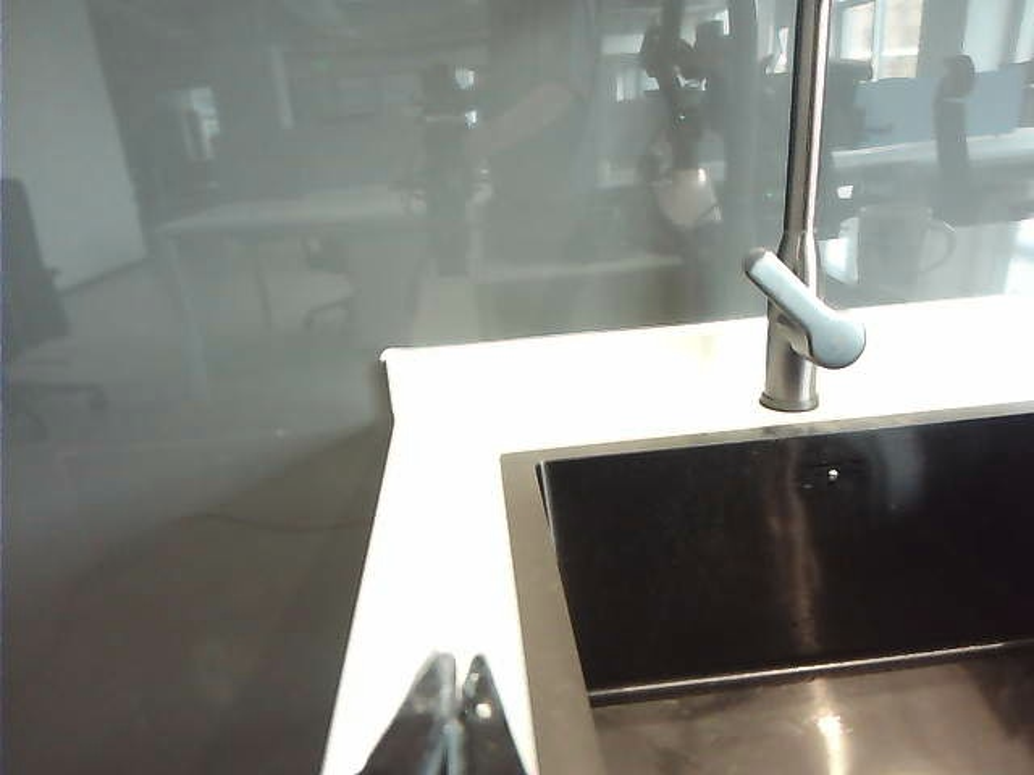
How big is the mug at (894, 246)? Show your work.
Physical size ≈ 8.9 cm
Edges: (858, 246), (955, 246)
Size in pixels = 955 − 858 = 97 px
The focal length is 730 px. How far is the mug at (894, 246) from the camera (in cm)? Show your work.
Depth = focal length × physical size ÷ size in pixels = 730 × 8.9 ÷ 97 = 67.0 cm
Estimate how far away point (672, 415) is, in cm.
60.1
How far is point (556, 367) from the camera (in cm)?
64.6
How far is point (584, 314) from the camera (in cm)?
64.9
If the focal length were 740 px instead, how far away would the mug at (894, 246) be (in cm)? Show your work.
Depth = focal length × physical size ÷ size in pixels = 740 × 8.9 ÷ 97 = 67.9 cm
